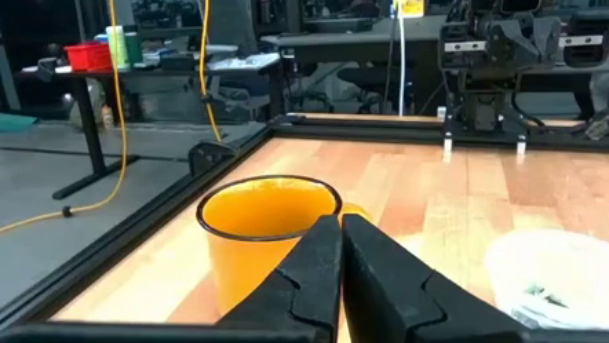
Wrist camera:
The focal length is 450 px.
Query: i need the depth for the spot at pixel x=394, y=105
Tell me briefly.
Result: The estimated depth of the spot at pixel x=394, y=105 from the camera is 115.3 centimeters.
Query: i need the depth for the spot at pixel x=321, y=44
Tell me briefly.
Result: The estimated depth of the spot at pixel x=321, y=44 from the camera is 113.3 centimeters.
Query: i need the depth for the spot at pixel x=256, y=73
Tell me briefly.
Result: The estimated depth of the spot at pixel x=256, y=73 from the camera is 219.9 centimeters.
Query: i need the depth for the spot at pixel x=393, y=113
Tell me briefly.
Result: The estimated depth of the spot at pixel x=393, y=113 from the camera is 114.5 centimeters.
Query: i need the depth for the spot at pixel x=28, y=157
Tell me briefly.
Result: The estimated depth of the spot at pixel x=28, y=157 from the camera is 360.4 centimeters.
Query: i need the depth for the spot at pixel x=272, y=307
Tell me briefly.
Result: The estimated depth of the spot at pixel x=272, y=307 from the camera is 6.2 centimeters.
